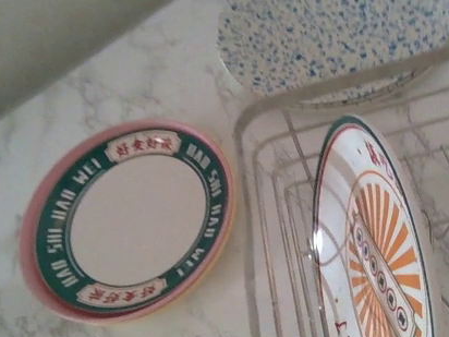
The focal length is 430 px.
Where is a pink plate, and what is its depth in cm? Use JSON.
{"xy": [29, 250], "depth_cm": 37.7}
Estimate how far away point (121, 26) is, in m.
0.621
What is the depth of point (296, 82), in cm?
41.8
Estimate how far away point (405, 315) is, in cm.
19.3
